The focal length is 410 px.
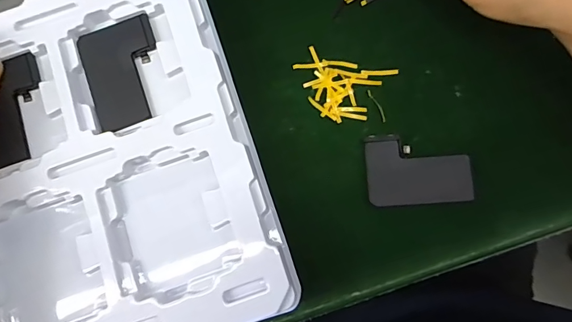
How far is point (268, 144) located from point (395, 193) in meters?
0.107

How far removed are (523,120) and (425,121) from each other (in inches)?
2.98

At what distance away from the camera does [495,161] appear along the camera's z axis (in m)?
0.316

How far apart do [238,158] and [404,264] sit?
148 millimetres

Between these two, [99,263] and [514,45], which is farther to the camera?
[514,45]

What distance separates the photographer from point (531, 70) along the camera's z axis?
12.22 inches

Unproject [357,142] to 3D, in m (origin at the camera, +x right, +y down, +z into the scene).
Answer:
(0.057, -0.015, 0.323)

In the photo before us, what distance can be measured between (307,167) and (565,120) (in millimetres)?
203

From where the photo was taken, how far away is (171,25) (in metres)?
0.308

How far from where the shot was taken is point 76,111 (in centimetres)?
30.3

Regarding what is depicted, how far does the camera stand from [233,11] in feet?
1.159

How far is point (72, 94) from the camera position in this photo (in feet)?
1.005

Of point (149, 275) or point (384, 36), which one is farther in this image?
point (384, 36)

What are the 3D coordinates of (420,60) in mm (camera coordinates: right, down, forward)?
(111, -83, 332)

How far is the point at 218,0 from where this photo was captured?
0.355 metres

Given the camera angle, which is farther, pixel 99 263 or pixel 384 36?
pixel 384 36

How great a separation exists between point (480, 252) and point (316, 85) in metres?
0.182

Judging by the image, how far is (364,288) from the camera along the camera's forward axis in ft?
1.015

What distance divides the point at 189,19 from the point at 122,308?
208mm

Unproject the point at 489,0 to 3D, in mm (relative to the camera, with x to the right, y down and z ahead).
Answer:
(145, -114, 282)

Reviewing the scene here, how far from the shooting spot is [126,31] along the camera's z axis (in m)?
0.316
